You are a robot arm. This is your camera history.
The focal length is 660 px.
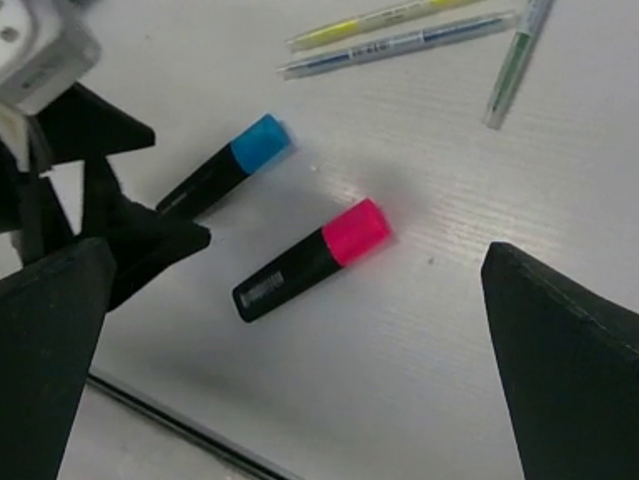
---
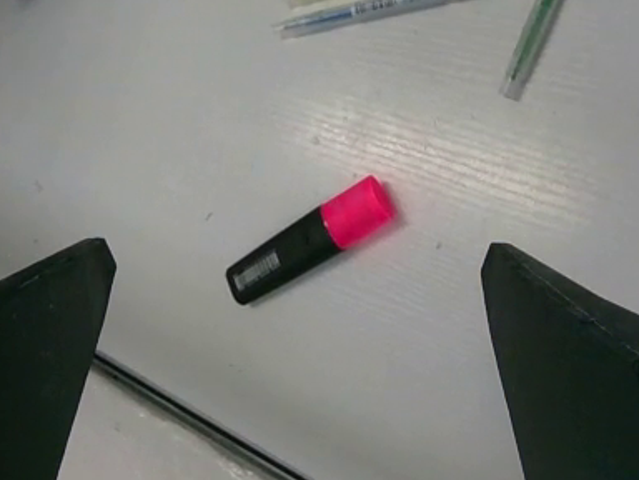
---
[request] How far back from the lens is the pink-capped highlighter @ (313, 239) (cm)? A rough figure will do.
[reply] 34 cm
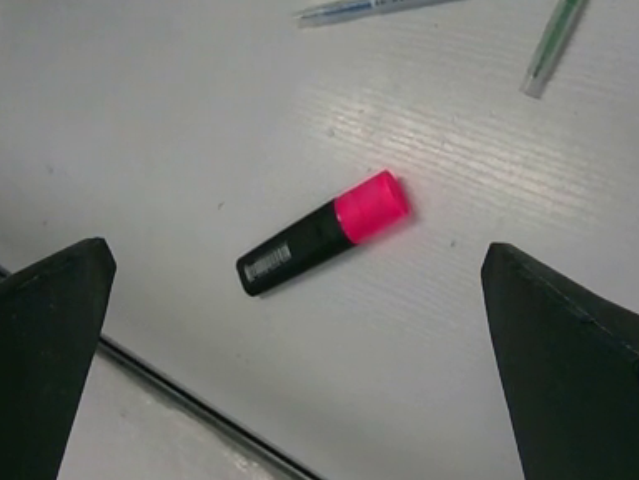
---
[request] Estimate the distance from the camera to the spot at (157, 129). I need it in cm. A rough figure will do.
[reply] 42 cm
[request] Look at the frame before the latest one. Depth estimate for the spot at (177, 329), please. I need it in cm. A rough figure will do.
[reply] 40 cm
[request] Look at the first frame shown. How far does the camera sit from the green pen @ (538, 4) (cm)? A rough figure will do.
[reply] 34 cm
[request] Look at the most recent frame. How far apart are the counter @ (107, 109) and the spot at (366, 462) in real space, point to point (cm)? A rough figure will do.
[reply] 29 cm
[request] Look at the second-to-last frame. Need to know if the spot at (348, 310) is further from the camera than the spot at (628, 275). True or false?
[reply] true
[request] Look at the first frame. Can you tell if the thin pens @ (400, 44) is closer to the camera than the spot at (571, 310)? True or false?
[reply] false
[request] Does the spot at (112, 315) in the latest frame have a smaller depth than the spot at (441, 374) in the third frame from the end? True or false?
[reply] false
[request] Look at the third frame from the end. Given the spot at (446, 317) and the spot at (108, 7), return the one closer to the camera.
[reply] the spot at (446, 317)
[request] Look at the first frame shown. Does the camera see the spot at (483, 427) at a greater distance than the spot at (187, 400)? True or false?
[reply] false
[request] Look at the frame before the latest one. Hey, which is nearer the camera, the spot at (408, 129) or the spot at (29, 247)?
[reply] the spot at (408, 129)
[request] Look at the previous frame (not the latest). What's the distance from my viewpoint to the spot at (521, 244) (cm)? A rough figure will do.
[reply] 30 cm
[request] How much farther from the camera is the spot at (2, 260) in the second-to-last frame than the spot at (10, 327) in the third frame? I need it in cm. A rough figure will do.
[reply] 39 cm
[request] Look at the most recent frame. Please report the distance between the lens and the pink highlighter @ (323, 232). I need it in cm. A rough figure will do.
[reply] 34 cm
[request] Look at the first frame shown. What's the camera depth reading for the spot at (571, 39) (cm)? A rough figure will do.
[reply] 34 cm
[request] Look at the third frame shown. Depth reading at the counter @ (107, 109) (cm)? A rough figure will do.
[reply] 45 cm
